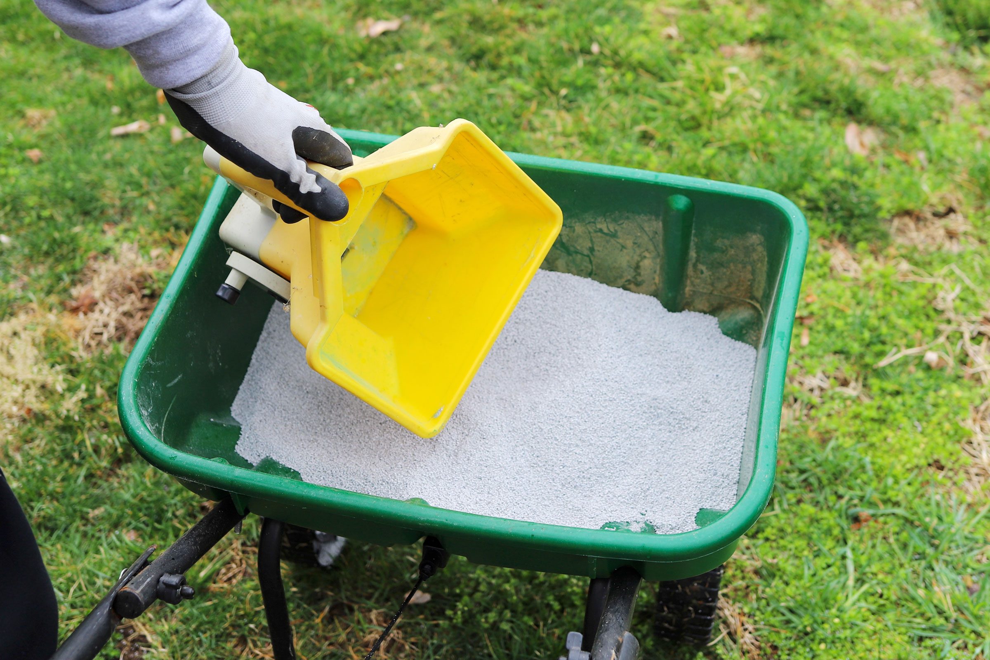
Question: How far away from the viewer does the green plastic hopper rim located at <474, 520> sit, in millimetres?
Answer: 769

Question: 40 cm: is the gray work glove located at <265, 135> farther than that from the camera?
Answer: Yes.

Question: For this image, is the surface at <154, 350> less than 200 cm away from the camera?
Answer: Yes.

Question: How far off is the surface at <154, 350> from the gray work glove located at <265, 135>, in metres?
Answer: 0.212

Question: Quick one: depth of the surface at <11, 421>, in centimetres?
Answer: 115.3

